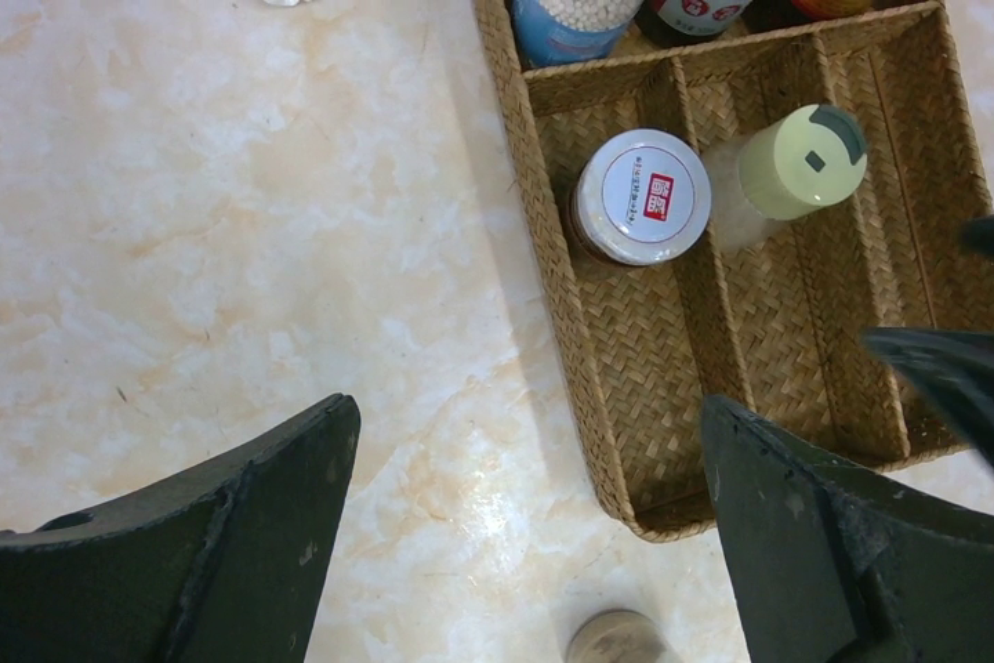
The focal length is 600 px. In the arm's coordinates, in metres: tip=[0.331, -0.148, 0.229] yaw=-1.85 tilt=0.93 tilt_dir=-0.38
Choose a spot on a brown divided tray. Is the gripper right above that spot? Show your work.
Brown divided tray: at (802, 310)
Going straight down, the gripper lands at: (478, 384)
Error right in the image ≈ 0.210 m
Error up in the image ≈ 0.049 m
Image right, in the arm's axes = (cos(yaw), sin(yaw)) = (cos(-1.85), sin(-1.85)) = (-0.276, -0.961)
Image up, in the arm's axes = (-sin(yaw), cos(yaw)) = (0.961, -0.276)
Move = error right × image right + error up × image up = 0.210 × (-0.276, -0.961) + 0.049 × (0.961, -0.276) = (-0.011, -0.215) m
New position = tip + move = (0.331, -0.148) + (-0.011, -0.215) = (0.320, -0.363) m
Distance to move = √((-0.011)² + (-0.215)²) = 0.215 m
Lined up (within 0.02 m)? 0.215 ≥ 0.02, so no
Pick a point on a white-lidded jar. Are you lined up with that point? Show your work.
White-lidded jar: at (639, 200)
Going straight down, the gripper lands at: (478, 384)
Error right in the image ≈ 0.067 m
Error up in the image ≈ 0.087 m
Image right, in the arm's axes = (cos(yaw), sin(yaw)) = (cos(-1.85), sin(-1.85)) = (-0.276, -0.961)
Image up, in the arm's axes = (-sin(yaw), cos(yaw)) = (0.961, -0.276)
Move = error right × image right + error up × image up = 0.067 × (-0.276, -0.961) + 0.087 × (0.961, -0.276) = (0.065, -0.088) m
New position = tip + move = (0.331, -0.148) + (0.065, -0.088) = (0.396, -0.236) m
Distance to move = √(0.065² + (-0.088)²) = 0.109 m
Lined up (within 0.02 m)? 0.109 ≥ 0.02, so no
